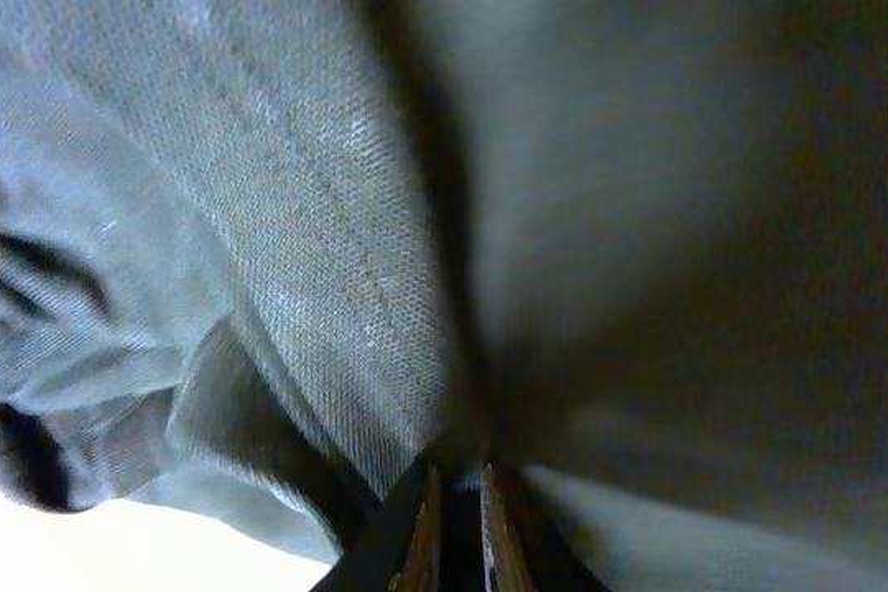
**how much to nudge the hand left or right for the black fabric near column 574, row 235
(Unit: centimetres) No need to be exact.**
Measured sideways from the fingers, the position of the black fabric near column 574, row 235 is 2 centimetres right.

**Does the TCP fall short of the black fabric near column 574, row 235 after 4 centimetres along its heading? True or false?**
False.

